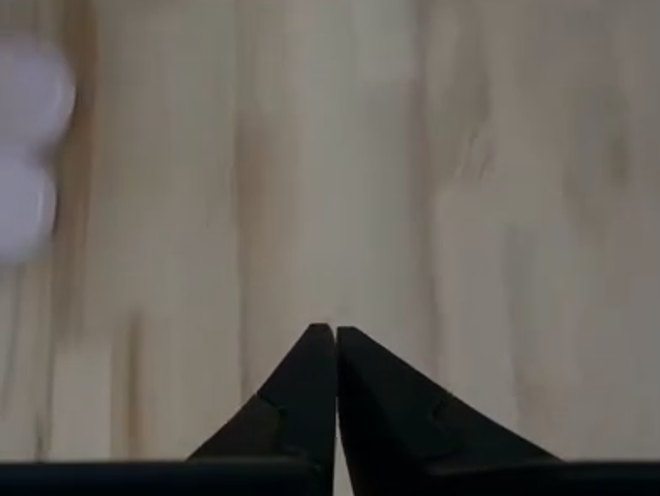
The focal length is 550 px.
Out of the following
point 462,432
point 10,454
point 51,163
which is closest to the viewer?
point 462,432

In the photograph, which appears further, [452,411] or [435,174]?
[435,174]

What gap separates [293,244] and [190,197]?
0.084m

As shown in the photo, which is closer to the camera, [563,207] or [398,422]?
[398,422]

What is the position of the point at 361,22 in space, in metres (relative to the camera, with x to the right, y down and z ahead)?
(0.023, -0.172, 0.422)

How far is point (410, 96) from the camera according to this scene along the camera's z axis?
412mm

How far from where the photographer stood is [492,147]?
406 millimetres

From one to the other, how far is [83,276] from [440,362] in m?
0.262

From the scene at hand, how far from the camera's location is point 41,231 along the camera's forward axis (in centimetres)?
36.5

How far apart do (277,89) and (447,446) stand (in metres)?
0.381

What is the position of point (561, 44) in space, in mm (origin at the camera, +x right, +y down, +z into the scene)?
(172, -151, 422)

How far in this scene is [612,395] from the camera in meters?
0.375

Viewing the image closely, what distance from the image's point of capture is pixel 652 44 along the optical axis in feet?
1.388

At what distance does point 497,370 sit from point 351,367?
1.036ft

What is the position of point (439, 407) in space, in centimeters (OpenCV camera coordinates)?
(1.4, 2.1, 7.1)

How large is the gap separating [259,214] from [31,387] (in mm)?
204

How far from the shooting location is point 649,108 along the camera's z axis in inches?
16.29

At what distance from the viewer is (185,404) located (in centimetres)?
36.7

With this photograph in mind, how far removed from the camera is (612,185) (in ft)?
1.320

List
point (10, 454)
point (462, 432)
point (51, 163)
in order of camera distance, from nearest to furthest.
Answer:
point (462, 432) < point (10, 454) < point (51, 163)

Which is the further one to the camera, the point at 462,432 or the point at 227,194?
the point at 227,194

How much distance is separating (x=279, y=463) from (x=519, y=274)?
14.90 inches

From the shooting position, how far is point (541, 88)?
415 mm
